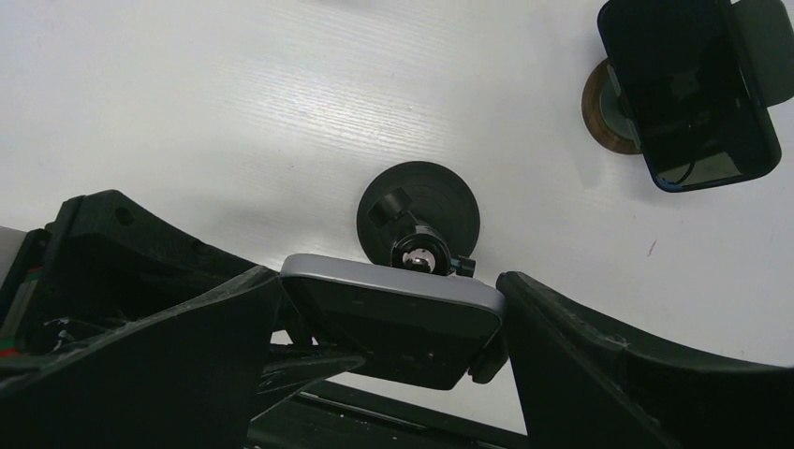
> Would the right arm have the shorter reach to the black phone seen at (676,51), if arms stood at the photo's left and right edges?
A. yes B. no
A.
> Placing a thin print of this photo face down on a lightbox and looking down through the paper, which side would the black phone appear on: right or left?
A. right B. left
B.
